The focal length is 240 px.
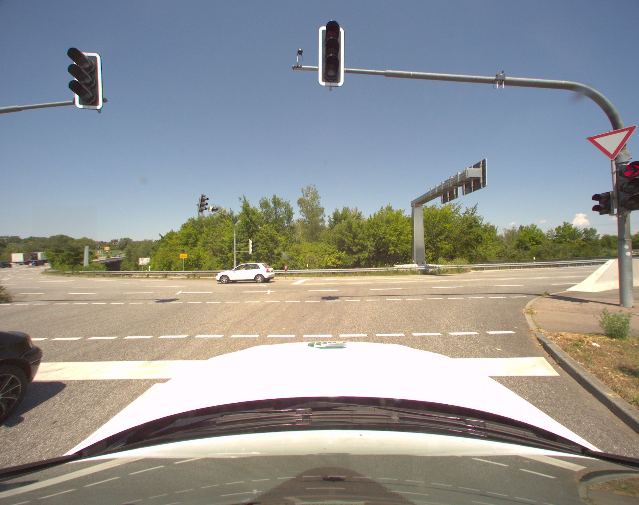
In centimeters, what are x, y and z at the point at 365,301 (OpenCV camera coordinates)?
(133, 160, 767)

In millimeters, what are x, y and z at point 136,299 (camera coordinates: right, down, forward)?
(-7502, 1901, 9561)

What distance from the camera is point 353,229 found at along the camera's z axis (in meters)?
26.4

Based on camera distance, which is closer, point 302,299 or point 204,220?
point 302,299

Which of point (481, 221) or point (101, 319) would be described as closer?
point (101, 319)

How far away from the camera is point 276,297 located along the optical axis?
9.23 metres

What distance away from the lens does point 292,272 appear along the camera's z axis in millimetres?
26495

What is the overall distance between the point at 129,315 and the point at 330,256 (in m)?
21.8

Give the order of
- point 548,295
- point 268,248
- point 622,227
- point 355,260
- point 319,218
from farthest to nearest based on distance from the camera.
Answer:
point 319,218, point 268,248, point 355,260, point 548,295, point 622,227

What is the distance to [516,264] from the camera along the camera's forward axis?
25.8 meters

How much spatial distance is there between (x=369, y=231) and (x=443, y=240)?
1004 cm

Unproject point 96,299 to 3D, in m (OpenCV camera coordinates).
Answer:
(-9.09, 1.92, 9.53)

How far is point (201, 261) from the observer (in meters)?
35.8

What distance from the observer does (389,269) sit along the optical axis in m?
24.4

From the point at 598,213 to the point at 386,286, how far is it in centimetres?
784

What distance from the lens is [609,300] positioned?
6.56 m

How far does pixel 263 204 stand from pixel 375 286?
2564 centimetres

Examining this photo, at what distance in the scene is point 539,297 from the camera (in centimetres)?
759

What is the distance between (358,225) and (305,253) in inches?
296

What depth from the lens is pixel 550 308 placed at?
6.09 metres

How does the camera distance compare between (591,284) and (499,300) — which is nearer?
(499,300)

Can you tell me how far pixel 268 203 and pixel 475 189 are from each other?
27424mm

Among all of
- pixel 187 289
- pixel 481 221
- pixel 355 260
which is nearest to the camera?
pixel 187 289
